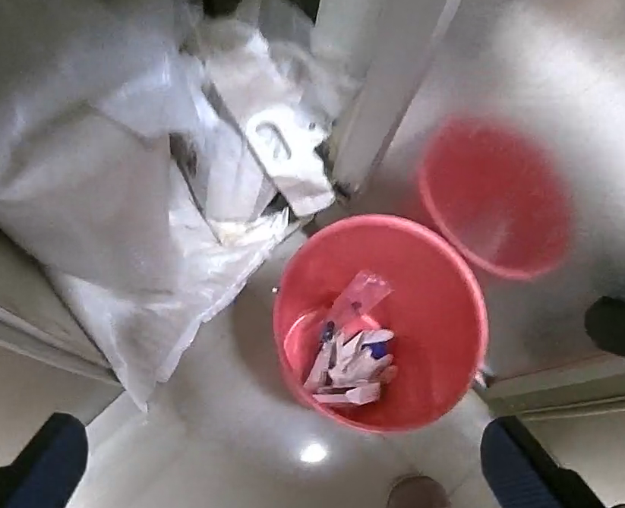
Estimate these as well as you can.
Need the closer of the spot at [95, 94] and the brushed steel panel at pixel [616, 21] to the camera.

brushed steel panel at pixel [616, 21]

Which of the two, the spot at [497, 96] or the spot at [297, 27], is further from the camera?

spot at [297, 27]

If I'm looking through this camera, how far away is the spot at [150, 61], in cm?

26.6

